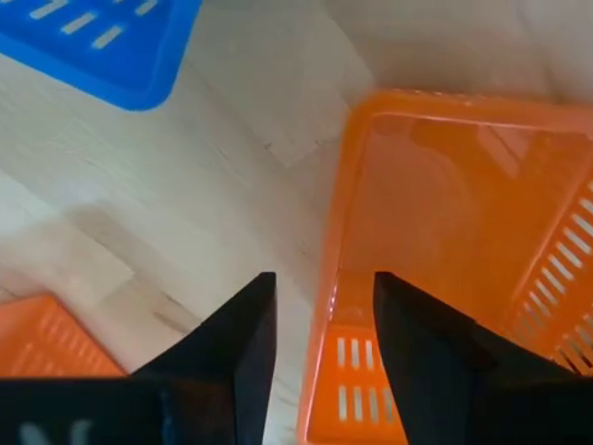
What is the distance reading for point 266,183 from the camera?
0.159 metres

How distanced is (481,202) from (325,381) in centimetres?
10.3

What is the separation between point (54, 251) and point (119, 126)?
0.081 metres

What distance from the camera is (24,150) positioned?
0.159 m

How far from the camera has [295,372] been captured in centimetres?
23.1

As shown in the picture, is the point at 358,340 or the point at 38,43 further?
the point at 358,340

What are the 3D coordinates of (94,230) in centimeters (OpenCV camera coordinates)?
(-9.2, 0.4, 18.0)

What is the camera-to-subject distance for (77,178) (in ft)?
0.540

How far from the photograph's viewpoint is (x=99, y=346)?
0.228m

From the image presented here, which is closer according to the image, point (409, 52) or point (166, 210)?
point (409, 52)

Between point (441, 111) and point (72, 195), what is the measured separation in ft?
0.505

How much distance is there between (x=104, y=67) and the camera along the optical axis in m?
0.087

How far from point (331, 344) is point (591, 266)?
0.113 metres

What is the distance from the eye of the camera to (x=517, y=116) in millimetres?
88

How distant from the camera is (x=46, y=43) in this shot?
0.282 ft

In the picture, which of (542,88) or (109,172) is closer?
(542,88)

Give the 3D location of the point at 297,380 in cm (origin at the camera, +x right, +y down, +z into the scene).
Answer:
(0.0, 9.3, 23.5)

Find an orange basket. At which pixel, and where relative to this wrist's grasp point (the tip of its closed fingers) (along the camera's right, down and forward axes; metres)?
(491, 235), offset (0.071, -0.013, 0.056)
